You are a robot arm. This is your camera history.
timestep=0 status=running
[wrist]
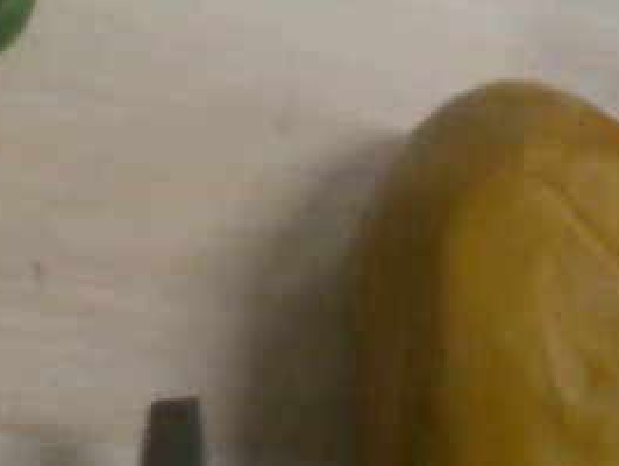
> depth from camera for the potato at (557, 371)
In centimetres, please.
18.6 centimetres
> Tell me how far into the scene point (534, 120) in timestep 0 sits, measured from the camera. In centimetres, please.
20.5 centimetres
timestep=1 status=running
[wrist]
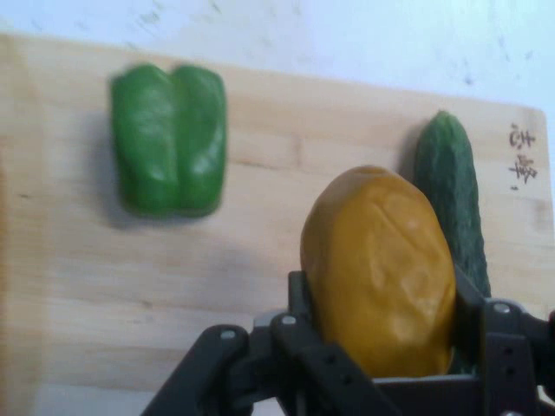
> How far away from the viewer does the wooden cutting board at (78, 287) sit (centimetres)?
31.0 centimetres
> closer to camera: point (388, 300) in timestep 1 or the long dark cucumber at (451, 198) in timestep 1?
Point (388, 300) in timestep 1
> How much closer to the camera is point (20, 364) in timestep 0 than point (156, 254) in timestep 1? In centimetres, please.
10.2 centimetres
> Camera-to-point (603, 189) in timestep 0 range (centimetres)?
19.8 centimetres
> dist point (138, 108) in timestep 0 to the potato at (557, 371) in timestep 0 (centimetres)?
8.7 centimetres
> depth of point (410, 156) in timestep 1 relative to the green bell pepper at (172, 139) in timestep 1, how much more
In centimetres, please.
8.0 centimetres
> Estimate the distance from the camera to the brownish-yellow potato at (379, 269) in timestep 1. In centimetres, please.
15.0 centimetres
